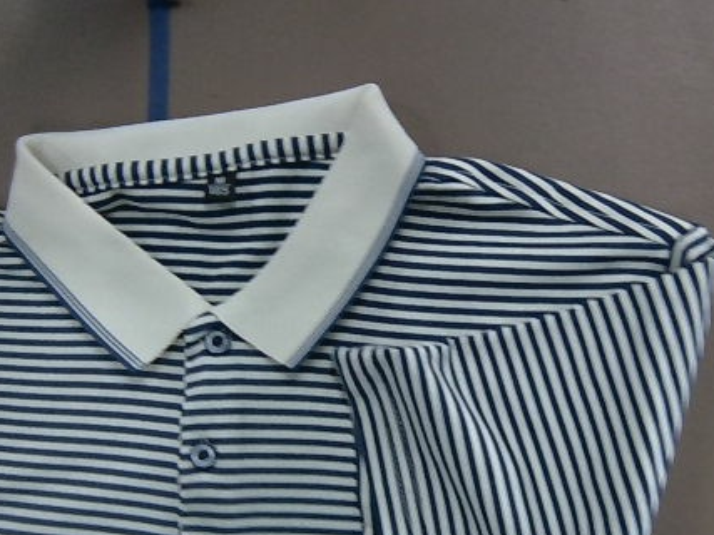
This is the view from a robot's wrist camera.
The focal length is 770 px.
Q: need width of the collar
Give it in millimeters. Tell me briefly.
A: 99 mm
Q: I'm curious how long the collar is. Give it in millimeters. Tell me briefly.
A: 163 mm or so.
